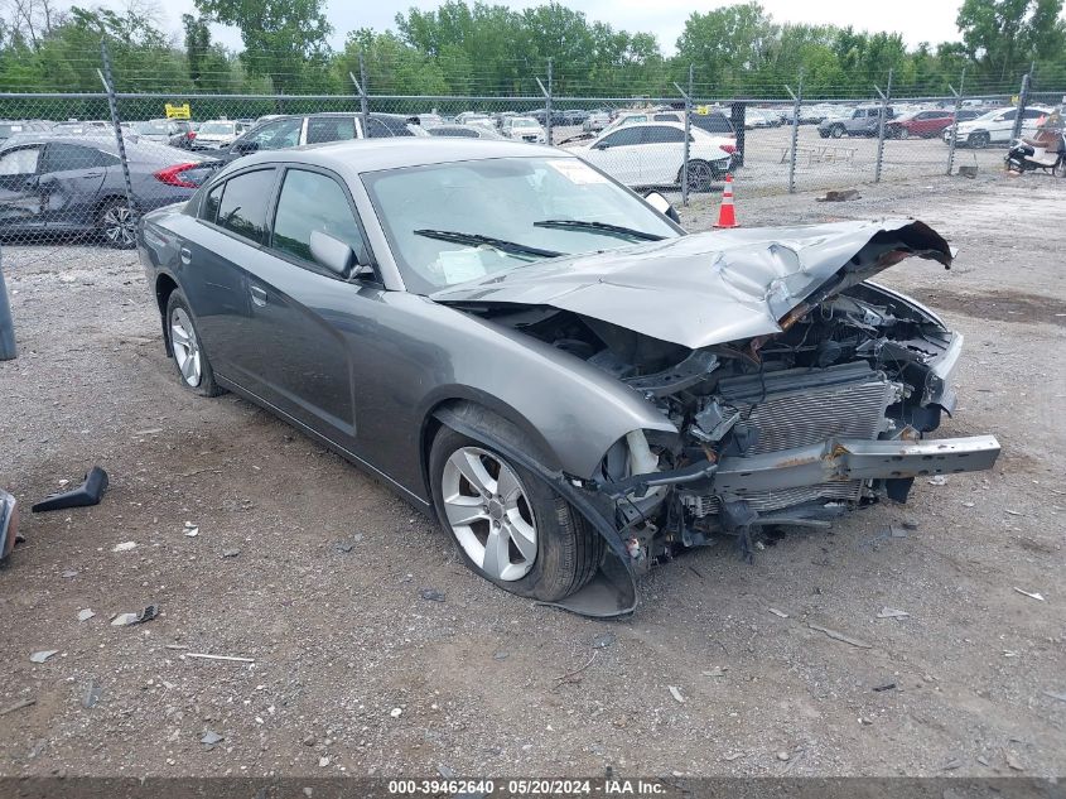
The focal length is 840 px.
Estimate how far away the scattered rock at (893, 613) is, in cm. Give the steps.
Endpoints: (877, 614), (909, 615)
Actual size ≈ 12.3 cm
Size in pixels = √((909 − 877)² + (615 − 614)²) = 32 px
Distance from the camera = focal length × actual size / size in pixels = 840 × 12.3 / 32 = 322.9 cm
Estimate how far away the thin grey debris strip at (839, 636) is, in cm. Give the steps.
Endpoints: (807, 625), (870, 648)
Actual size ≈ 24.7 cm
Size in pixels = √((870 − 807)² + (648 − 625)²) = 67 px
Distance from the camera = focal length × actual size / size in pixels = 840 × 24.7 / 67 = 309.7 cm
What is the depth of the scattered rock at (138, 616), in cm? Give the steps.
Endpoints: (111, 625), (159, 610)
Actual size ≈ 19.4 cm
Size in pixels = √((159 − 111)² + (625 − 610)²) = 50 px
Distance from the camera = focal length × actual size / size in pixels = 840 × 19.4 / 50 = 325.9 cm
